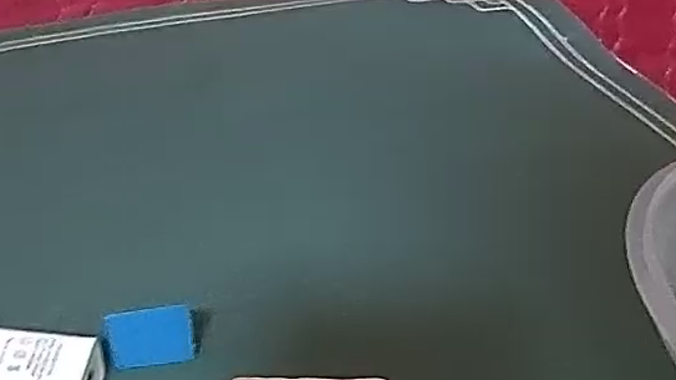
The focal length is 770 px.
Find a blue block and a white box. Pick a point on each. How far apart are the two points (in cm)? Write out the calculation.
Blue block: pixel (156, 335), depth ≈ 26.2 cm
White box: pixel (10, 369), depth ≈ 23.7 cm
Gap across the image ≈ 4.6 cm
Depth gap = 26.2 − 23.7 = 2.5 cm
Total distance = √(gap across the image² + depth gap²) = √(4.6² + 2.5²) = 5.2 cm
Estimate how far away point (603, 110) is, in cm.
44.8
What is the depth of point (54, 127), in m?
0.41
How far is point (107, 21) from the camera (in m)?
0.54
